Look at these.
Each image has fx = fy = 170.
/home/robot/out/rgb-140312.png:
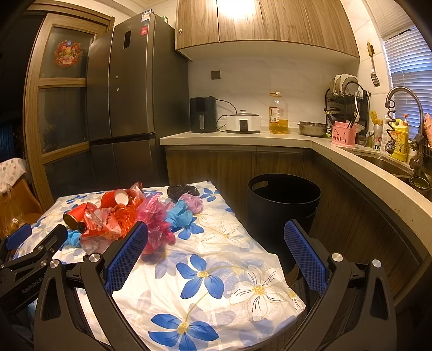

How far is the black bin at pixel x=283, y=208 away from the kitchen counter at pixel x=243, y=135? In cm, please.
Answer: 69.3 centimeters.
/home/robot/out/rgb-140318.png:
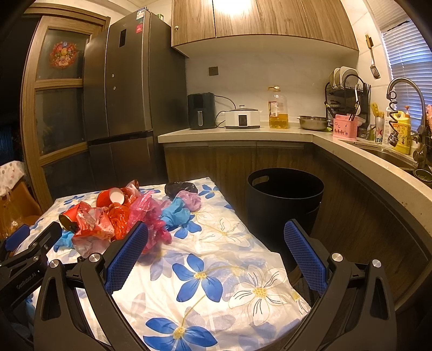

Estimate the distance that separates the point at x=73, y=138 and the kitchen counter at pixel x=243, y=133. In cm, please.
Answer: 140.4 centimeters.
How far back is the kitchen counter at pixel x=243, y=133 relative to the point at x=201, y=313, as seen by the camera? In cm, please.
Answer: 74.2 centimeters.
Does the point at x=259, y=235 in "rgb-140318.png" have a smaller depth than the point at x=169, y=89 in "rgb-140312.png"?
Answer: Yes.
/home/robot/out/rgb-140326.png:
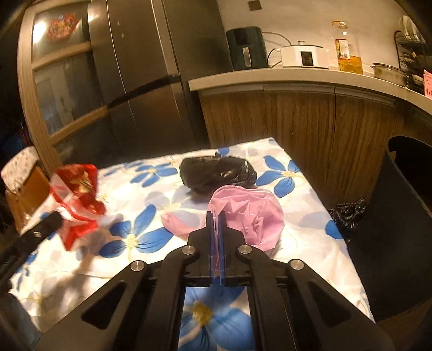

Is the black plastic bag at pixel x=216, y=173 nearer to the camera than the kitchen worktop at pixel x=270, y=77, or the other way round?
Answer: The black plastic bag.
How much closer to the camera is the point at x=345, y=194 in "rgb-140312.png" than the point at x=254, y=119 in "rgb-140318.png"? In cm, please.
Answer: 67.4 centimeters.
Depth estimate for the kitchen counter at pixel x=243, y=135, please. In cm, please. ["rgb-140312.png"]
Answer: 97.8 centimeters.
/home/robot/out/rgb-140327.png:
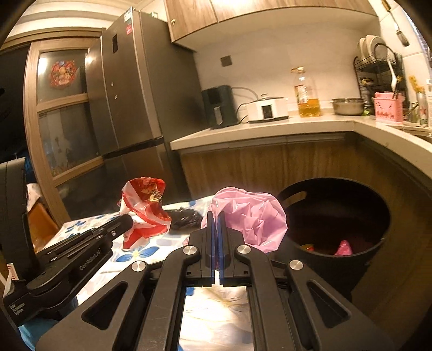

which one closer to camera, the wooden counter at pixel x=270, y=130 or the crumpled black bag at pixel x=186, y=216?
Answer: The crumpled black bag.
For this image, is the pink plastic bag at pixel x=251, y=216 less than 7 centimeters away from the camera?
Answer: No.
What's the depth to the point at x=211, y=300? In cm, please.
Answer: 19.4 centimeters.
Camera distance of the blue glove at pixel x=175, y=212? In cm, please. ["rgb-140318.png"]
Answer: 37.3 centimeters.
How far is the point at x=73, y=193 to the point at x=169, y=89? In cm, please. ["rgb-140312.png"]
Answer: 118.6 centimeters.
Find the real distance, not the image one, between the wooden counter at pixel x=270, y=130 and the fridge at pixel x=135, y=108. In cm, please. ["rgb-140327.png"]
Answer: 72.6 centimeters.
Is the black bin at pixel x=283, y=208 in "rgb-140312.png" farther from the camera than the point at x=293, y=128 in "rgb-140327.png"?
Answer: No.
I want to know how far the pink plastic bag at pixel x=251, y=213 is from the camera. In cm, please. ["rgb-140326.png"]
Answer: 13.2 centimeters.
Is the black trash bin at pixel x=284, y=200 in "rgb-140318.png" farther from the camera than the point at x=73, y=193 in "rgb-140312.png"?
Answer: No.
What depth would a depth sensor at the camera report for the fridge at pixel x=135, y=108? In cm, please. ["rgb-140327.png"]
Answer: 80.7 centimeters.
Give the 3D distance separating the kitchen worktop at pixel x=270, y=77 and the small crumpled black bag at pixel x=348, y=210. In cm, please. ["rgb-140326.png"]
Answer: 70.7 centimeters.
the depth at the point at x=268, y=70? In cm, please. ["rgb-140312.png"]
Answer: 123.2 centimeters.
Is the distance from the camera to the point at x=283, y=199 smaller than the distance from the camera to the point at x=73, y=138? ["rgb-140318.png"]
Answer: Yes.
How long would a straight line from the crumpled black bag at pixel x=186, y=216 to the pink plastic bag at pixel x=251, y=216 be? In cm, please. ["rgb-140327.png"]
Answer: 26.0 centimeters.
